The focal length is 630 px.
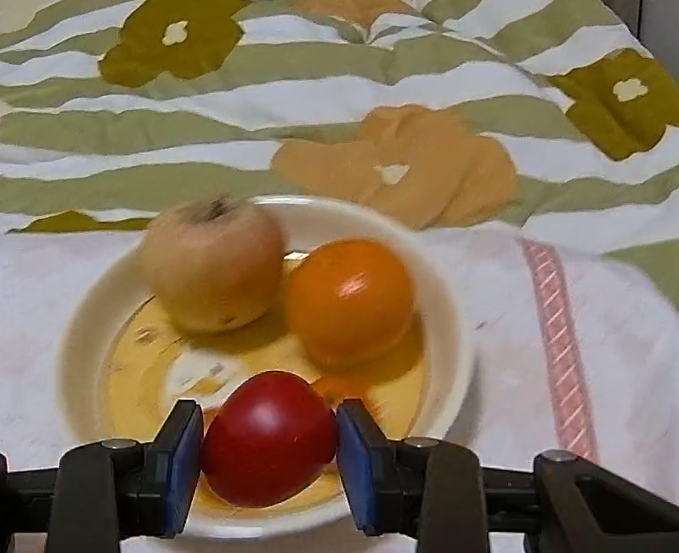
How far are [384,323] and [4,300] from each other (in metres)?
0.241

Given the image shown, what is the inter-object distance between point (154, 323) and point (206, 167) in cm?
43.0

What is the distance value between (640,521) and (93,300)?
11.53 inches

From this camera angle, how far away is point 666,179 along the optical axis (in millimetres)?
638

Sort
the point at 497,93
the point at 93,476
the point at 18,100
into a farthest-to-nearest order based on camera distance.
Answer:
1. the point at 18,100
2. the point at 497,93
3. the point at 93,476

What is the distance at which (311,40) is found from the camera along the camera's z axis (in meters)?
0.844

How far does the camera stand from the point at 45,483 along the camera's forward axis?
95mm

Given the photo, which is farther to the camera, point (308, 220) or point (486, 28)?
point (486, 28)

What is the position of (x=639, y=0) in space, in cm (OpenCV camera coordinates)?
(69.4, -60.9, 122.0)

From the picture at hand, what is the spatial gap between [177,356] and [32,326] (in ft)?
0.332

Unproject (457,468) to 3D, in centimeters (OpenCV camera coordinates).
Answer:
(2.0, 3.1, 10.0)

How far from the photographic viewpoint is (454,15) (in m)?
1.015

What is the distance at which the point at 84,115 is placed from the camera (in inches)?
32.43

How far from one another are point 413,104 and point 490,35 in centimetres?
29.0

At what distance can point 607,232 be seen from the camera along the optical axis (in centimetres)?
60.8

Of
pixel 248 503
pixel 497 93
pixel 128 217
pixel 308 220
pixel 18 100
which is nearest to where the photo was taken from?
pixel 248 503

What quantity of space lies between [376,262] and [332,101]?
0.557 m

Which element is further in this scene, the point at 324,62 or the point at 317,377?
the point at 324,62

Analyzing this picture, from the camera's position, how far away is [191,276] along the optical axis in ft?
0.943

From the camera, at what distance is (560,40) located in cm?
90.4

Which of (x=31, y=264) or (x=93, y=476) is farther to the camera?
(x=31, y=264)

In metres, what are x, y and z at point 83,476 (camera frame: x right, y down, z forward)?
(-0.039, 0.031, 0.088)

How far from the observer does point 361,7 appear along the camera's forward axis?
103.2 cm
